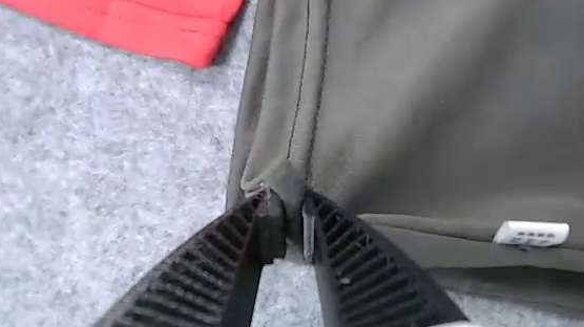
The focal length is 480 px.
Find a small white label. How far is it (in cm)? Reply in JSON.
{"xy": [532, 235], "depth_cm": 14.6}
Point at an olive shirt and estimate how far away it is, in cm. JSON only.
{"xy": [457, 63], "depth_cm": 15.3}
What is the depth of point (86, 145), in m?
0.18
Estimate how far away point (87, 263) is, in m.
0.17
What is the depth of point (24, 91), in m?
0.18
